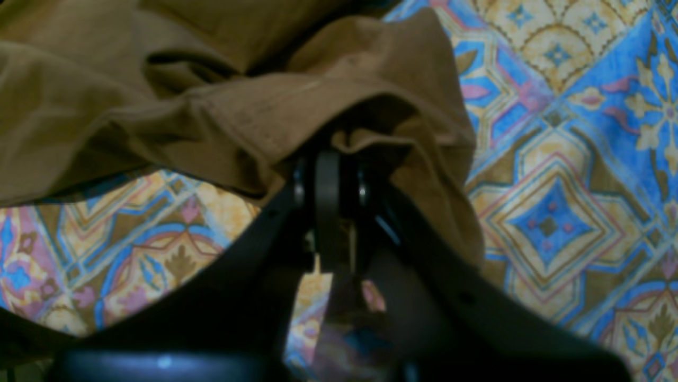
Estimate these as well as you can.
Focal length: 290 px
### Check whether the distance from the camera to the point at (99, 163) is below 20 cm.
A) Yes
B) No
A

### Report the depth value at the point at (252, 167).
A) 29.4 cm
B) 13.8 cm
B

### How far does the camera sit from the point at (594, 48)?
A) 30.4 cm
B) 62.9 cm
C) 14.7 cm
C

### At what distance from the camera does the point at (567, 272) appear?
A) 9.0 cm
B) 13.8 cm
B

